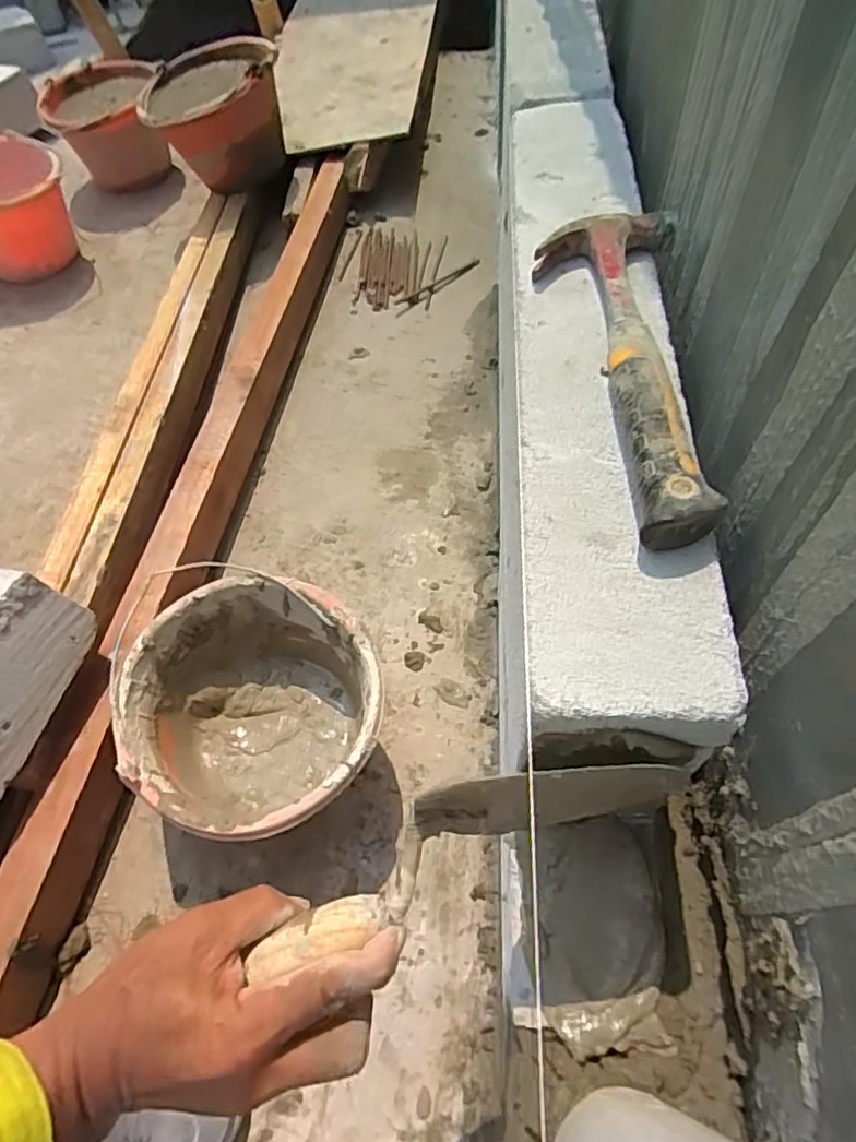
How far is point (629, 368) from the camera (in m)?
0.37
